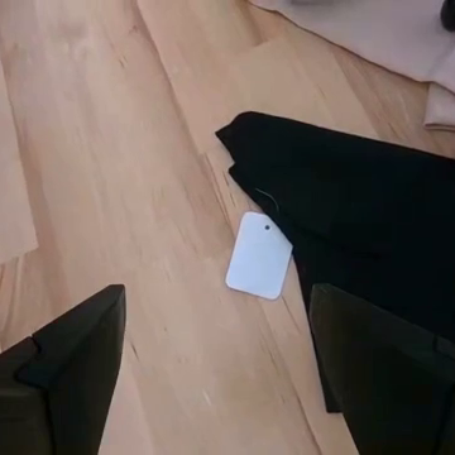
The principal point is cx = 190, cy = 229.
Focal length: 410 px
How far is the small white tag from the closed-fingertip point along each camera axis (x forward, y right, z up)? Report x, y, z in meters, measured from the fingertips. [0.154, 0.037, 0.004]
